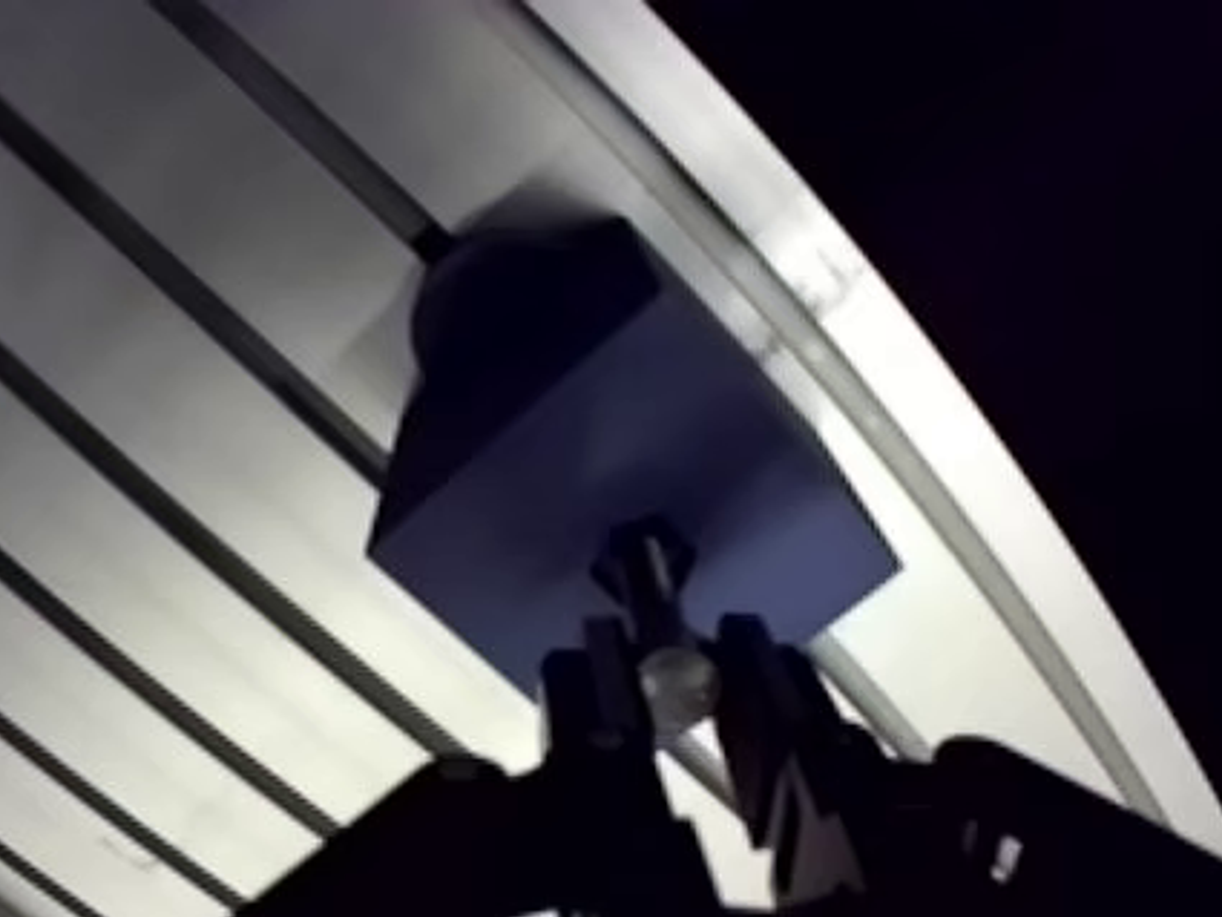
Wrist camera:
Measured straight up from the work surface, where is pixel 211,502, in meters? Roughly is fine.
0.00 m
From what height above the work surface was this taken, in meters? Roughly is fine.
0.25 m
